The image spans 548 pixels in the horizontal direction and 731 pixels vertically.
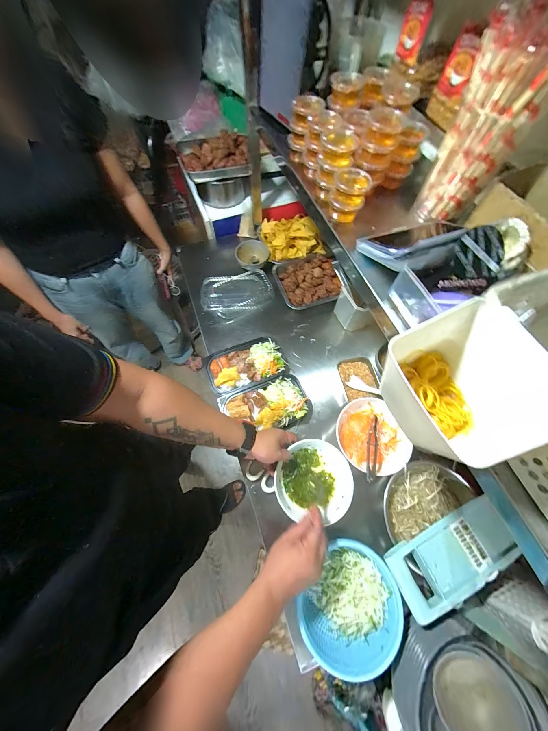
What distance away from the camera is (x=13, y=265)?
2.224ft

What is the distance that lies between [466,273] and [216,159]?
2.594 feet

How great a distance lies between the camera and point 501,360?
229 millimetres

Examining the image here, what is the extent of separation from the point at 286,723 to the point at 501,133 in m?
1.947

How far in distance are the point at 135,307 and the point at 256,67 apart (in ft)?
2.605

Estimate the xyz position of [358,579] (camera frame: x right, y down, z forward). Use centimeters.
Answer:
(17.0, 43.0, 49.1)

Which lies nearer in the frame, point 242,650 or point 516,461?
point 516,461

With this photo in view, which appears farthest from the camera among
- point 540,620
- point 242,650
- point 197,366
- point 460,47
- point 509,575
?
point 197,366

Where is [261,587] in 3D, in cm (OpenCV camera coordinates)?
(-2.0, 34.0, 37.5)

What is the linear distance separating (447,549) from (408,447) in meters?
0.199

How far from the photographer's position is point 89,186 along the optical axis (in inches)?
28.71

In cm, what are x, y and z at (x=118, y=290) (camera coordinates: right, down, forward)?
(-53.9, -26.1, 84.7)

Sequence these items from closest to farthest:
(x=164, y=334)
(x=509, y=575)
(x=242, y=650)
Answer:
(x=242, y=650), (x=509, y=575), (x=164, y=334)

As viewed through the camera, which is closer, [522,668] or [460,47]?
[522,668]

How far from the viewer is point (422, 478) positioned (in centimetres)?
58.3

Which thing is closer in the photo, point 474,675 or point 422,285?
point 422,285

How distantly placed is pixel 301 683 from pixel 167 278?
1.852 m

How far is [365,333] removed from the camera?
0.812 metres

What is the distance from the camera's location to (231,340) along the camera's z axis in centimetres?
76.3

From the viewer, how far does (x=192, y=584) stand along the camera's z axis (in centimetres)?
114.0

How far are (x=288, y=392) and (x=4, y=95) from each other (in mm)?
895

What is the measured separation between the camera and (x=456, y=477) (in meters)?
0.552

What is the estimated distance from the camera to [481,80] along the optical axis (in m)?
0.300
